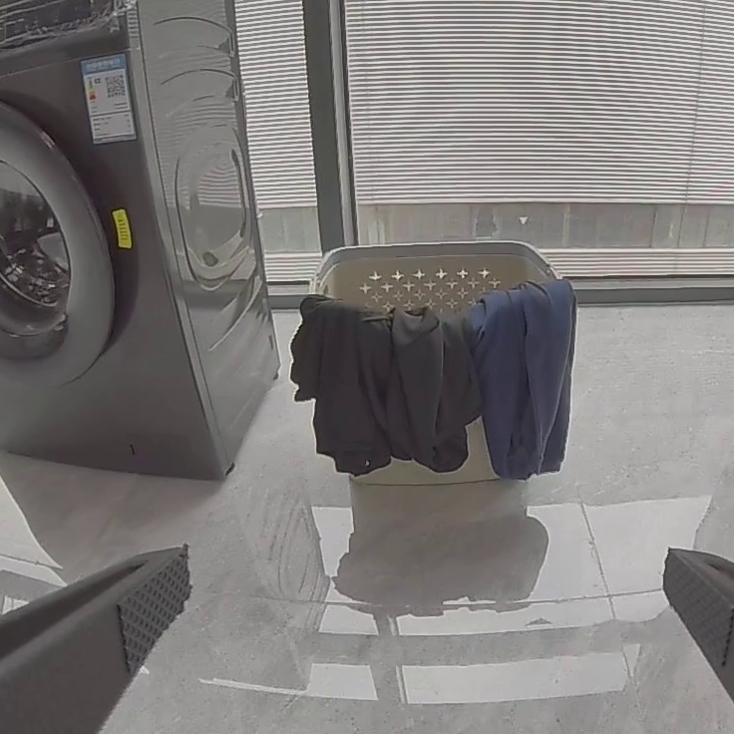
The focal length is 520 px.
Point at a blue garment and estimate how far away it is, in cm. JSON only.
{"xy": [522, 328], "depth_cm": 69.0}
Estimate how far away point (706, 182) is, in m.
1.401
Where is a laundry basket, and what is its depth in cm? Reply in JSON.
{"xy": [442, 275], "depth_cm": 94.8}
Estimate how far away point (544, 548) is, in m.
0.725
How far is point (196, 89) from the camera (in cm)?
74.3
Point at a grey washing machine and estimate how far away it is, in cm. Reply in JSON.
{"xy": [56, 121], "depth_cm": 59.0}
